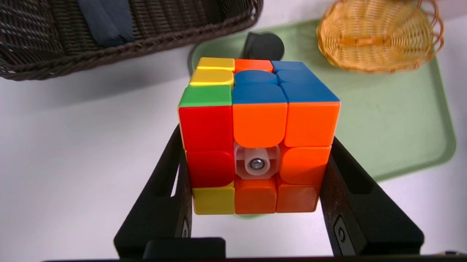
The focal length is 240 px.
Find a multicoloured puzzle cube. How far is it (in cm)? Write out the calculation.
Pixel: (260, 108)
Endpoints: (182, 135), (333, 135)
Apparent size = 333 - 182 = 151 px
True size ≈ 6.1 cm
Depth = focal length × true size / apparent size = 240 × 6.1 / 151 = 9.7 cm
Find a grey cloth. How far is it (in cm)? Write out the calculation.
Pixel: (106, 13)
Endpoints: (87, 24), (131, 19)
Apparent size = √((131 - 87)² + (24 - 19)²) = 44 px
True size ≈ 5.2 cm
Depth = focal length × true size / apparent size = 240 × 5.2 / 44 = 28.4 cm
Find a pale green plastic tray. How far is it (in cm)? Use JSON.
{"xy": [394, 132], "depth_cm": 37.2}
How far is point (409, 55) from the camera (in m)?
0.34
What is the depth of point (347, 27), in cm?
35.3
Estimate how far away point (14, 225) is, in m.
0.33
